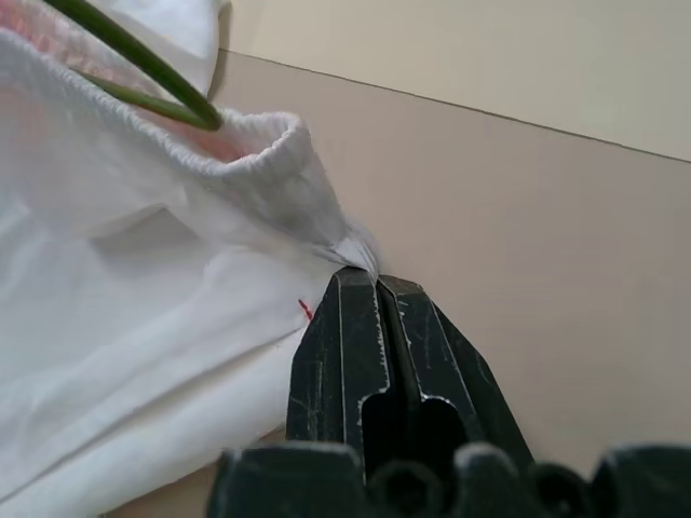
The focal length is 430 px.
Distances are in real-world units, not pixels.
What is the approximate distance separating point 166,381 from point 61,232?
11.6cm

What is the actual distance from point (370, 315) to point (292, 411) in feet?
0.065

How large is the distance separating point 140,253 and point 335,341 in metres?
0.147

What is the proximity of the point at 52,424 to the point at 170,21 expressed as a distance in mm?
258

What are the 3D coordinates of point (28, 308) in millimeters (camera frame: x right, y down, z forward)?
(-143, 23, 193)

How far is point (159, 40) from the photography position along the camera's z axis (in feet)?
0.861

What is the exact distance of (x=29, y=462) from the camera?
0.142 metres

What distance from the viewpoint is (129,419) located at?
0.138 meters

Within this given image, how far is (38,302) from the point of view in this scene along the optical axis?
0.194 m

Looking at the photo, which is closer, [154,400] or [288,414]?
[288,414]

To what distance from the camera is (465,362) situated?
0.210ft

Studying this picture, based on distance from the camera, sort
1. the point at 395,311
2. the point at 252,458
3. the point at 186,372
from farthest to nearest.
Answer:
the point at 186,372 > the point at 395,311 > the point at 252,458

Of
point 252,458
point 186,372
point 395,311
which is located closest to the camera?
point 252,458

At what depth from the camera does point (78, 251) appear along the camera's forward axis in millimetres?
200

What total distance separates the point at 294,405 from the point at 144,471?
9.9 cm

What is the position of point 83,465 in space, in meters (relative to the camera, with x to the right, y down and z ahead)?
(-0.082, 0.067, 0.136)

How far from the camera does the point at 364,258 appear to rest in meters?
0.084

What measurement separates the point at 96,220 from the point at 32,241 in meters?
0.046

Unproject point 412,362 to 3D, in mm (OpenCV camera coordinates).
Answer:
(11, 15, 63)

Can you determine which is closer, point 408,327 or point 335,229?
point 408,327

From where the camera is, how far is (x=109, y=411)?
140 mm

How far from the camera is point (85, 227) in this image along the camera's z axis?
19.5 cm

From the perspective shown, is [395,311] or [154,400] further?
[154,400]
